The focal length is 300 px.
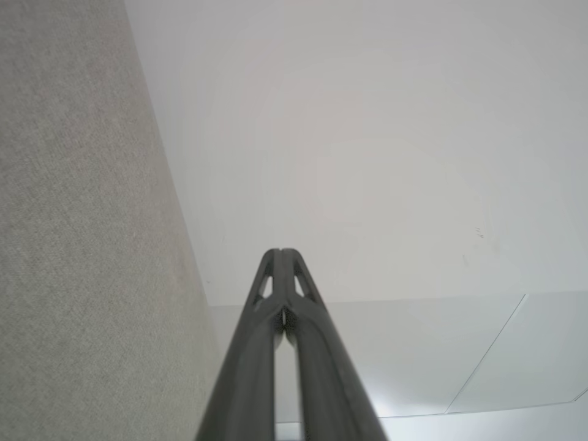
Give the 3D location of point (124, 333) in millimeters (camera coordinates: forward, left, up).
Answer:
(252, 146, -97)

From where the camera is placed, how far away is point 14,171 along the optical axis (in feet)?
0.49

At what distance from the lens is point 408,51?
43.9 centimetres

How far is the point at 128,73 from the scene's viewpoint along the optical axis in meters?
0.28

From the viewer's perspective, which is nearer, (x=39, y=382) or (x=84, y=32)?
(x=39, y=382)

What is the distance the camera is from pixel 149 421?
0.979ft

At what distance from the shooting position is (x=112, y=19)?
0.840ft

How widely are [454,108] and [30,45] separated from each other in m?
0.53

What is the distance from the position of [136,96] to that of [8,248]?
212 mm

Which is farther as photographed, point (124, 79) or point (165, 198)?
point (165, 198)

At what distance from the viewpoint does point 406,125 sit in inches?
19.53

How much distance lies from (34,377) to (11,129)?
0.14 meters

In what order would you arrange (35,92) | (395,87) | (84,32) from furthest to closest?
1. (395,87)
2. (84,32)
3. (35,92)

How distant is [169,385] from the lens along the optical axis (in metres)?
0.35

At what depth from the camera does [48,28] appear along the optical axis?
0.568 ft

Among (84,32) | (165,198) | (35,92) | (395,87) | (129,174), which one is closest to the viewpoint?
(35,92)

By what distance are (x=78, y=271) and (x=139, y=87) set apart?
21.2 centimetres

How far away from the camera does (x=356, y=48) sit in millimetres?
436

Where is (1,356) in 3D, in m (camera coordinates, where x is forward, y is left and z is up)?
(0.142, 0.148, -0.070)

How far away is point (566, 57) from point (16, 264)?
70.1 cm

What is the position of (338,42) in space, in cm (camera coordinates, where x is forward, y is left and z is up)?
(43.3, -6.5, 26.3)

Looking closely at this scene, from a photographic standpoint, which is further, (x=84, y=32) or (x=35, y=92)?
(x=84, y=32)
